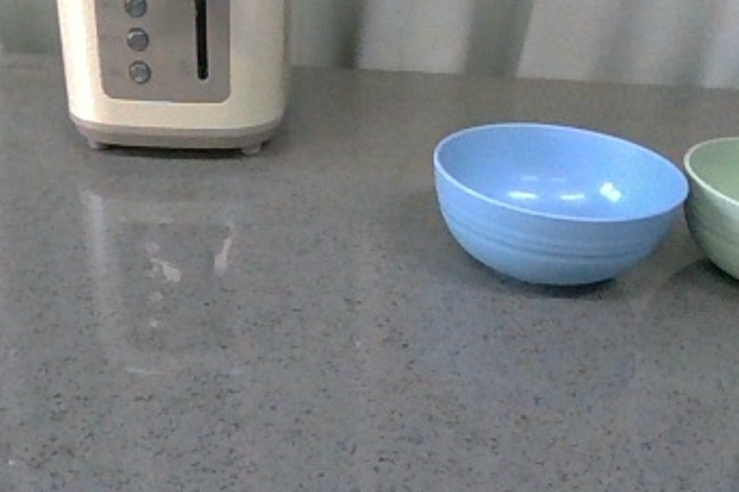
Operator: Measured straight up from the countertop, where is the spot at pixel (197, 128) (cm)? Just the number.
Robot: 3.1
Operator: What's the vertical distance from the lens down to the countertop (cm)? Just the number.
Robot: 21.9
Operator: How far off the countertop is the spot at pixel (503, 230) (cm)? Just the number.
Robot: 4.2
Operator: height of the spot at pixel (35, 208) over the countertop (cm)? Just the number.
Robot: 0.0
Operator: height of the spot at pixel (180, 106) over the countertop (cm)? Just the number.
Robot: 4.6
